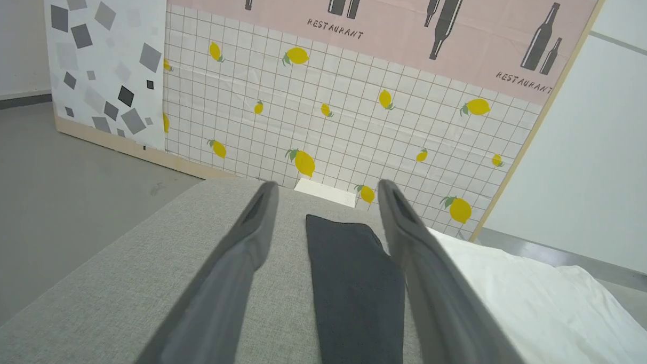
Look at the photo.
* **point (x=34, y=188) distance to camera (mm):** 812
* **range offset point (x=340, y=182) behind point (x=464, y=76) (mm):** 209
* **measured depth of point (x=109, y=174) (mm):** 978
* **depth to point (x=136, y=142) (mm):** 1063
* **depth to point (x=90, y=228) (mm):** 749
* **straight-line distance point (x=136, y=142) to point (x=109, y=174) (mm):** 167
* **point (x=417, y=132) distance from viewpoint (mm):** 873
